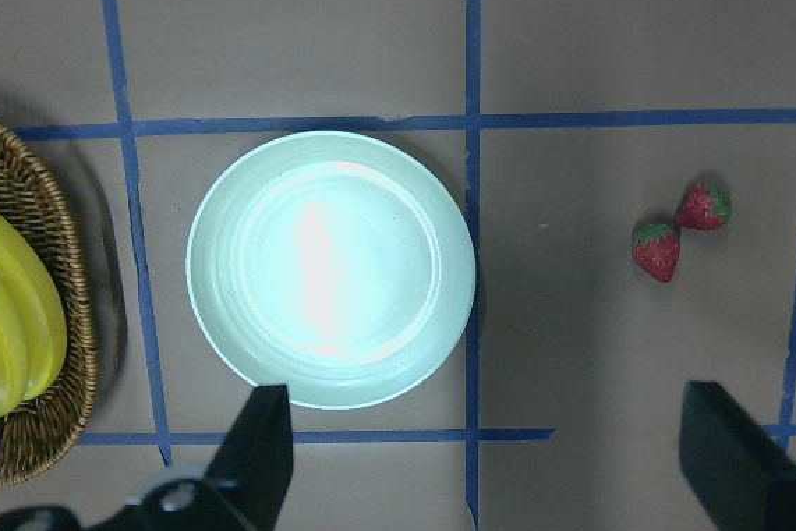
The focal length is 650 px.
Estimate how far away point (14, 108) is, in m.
0.45
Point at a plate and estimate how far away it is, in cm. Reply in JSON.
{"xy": [332, 264], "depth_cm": 46.4}
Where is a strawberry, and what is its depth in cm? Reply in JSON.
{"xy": [654, 243], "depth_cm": 43.9}
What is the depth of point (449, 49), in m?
0.43
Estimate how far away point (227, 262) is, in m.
0.46
